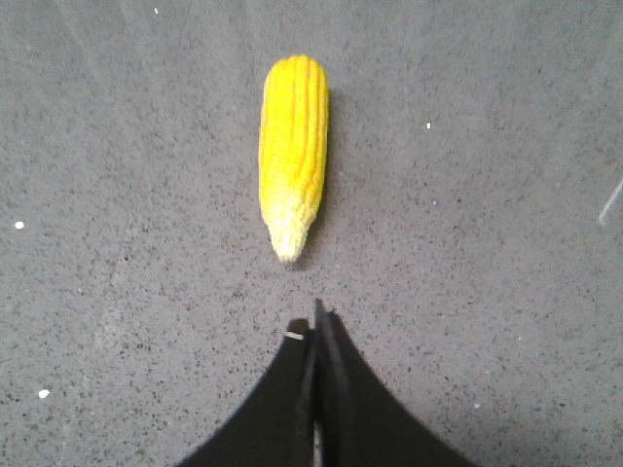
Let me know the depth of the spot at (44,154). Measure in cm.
39.0

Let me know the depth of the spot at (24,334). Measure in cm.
29.7

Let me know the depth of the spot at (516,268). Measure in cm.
30.9

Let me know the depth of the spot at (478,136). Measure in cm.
38.2

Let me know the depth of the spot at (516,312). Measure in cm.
29.1

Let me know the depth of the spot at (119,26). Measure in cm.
50.2

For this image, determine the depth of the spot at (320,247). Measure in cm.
32.5

